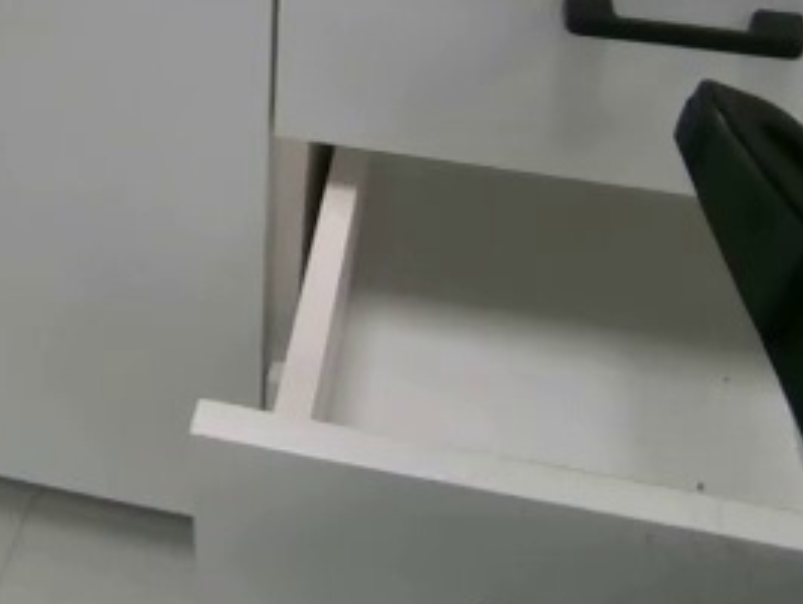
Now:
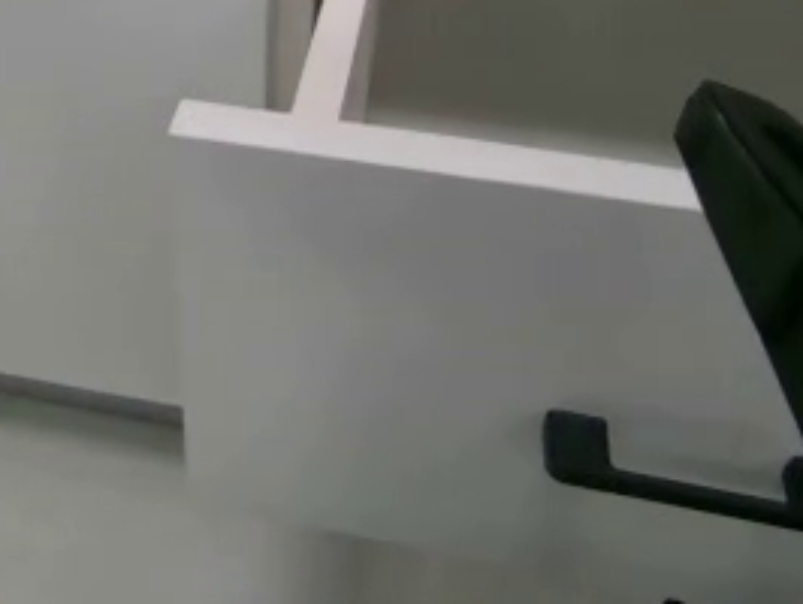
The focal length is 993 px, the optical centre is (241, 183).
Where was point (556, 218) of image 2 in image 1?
[473, 504]
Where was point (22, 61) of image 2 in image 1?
[60, 260]
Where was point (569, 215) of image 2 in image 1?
[482, 503]
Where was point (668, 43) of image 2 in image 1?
[607, 220]
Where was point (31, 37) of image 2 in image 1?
[68, 244]
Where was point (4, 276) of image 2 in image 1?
[38, 411]
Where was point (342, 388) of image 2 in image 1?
[320, 589]
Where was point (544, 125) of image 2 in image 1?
[497, 304]
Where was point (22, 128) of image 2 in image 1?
[58, 307]
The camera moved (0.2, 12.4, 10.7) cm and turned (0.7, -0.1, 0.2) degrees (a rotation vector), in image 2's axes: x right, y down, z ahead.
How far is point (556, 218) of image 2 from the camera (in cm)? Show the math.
In image 1: (473, 504)
Lens distortion: small
Without the rotation = (473, 504) rotated by (-0.7, 0.1, -0.2) degrees = (477, 517)
Disparity in y = 517 - 218 = 299 px
Pixels from centre = 517 - 183 = 334 px
Depth = (focal length * move down - pixels from centre * move ahead) / disparity = (993 * 12.4 - 334 * 10.7) / 299 = (12313.2 - 3573.8) / 299 = 8739.4 / 299 = 29.2 cm
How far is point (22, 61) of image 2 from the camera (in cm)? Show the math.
In image 1: (60, 260)
Lens distortion: small
Without the rotation = (60, 260) rotated by (-0.7, 0.1, -0.2) degrees = (62, 273)
Disparity in y = 273 - 61 = 212 px
Pixels from centre = 273 - 183 = 90 px
Depth = (focal length * move down - pixels from centre * move ahead) / disparity = (993 * 12.4 - 90 * 10.7) / 212 = (12313.2 - 963) / 212 = 11350.2 / 212 = 53.5 cm
